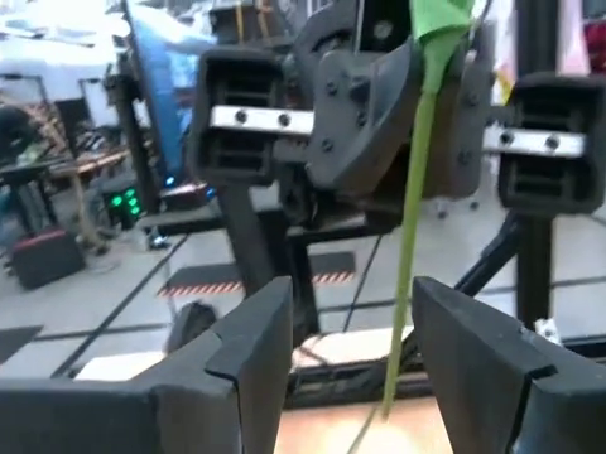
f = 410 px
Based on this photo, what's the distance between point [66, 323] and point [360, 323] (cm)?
approximately 210 cm
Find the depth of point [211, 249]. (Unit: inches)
approximately 152 in
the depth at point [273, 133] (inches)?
approximately 7 in
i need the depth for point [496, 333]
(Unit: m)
approximately 0.07 m
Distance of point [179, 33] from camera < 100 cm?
no
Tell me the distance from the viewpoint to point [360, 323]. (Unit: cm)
approximately 227 cm
